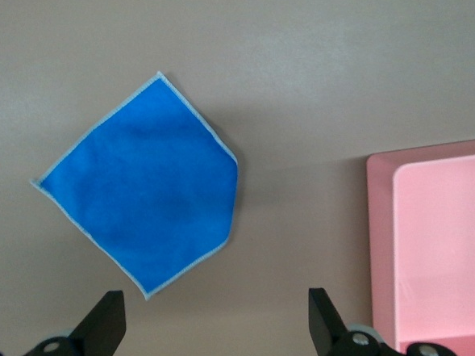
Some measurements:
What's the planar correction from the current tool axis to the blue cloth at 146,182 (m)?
It's 0.113 m to the left and 0.025 m up in the gripper's frame.
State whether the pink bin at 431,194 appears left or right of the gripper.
It's right for the pink bin at 431,194.
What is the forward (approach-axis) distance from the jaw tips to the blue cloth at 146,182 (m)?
The blue cloth at 146,182: 0.267 m.
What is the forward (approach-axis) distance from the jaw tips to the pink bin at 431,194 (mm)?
Close to 252 mm.
